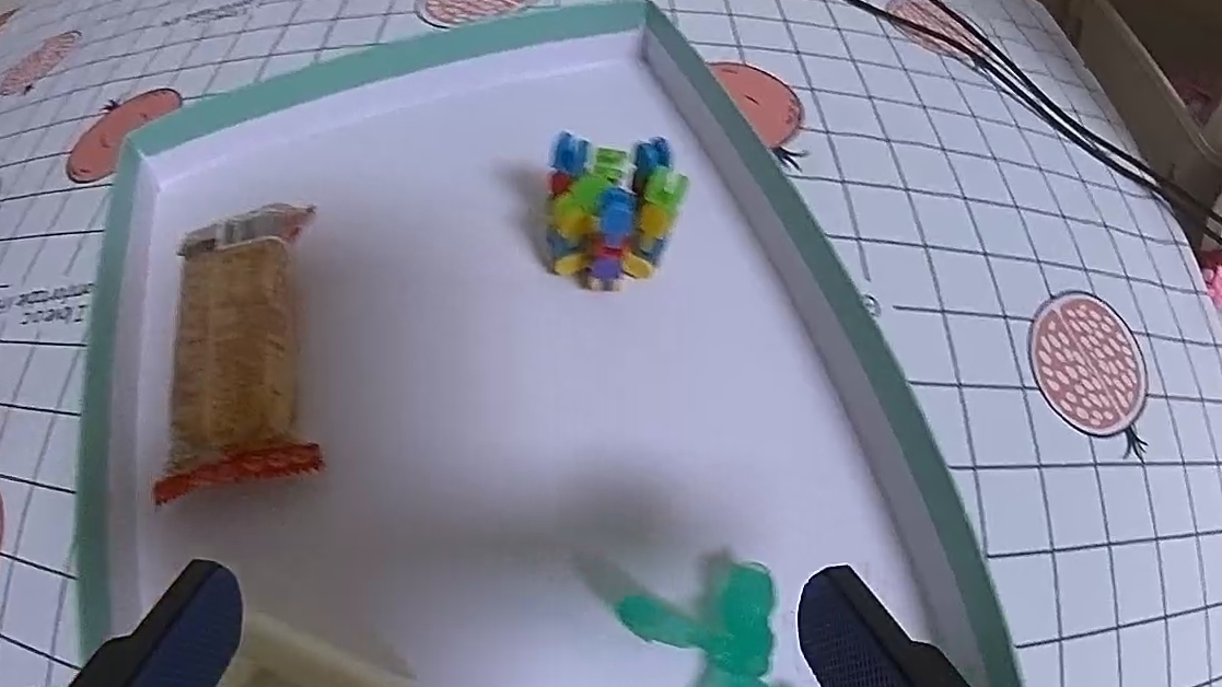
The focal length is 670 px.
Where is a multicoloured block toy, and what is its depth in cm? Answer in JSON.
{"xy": [614, 202], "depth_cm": 17.6}
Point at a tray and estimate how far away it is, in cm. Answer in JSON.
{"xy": [523, 435], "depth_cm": 19.1}
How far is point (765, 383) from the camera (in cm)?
19.3
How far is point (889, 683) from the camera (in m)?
0.074
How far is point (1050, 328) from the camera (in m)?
0.195
